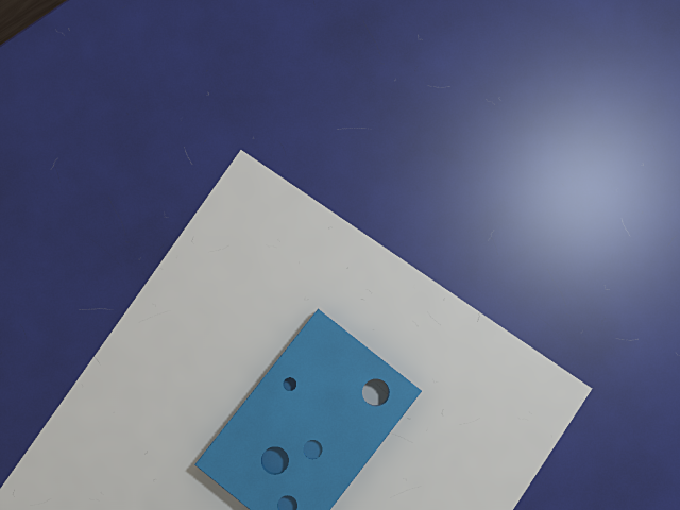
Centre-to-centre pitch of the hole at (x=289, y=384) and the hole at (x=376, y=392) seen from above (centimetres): 5cm
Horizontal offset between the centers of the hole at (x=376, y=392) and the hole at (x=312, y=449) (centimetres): 5cm
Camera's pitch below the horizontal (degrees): 84°
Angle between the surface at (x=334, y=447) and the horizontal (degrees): 0°
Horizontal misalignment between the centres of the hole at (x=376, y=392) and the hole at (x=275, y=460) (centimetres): 7cm
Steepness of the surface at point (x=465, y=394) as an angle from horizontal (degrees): 0°
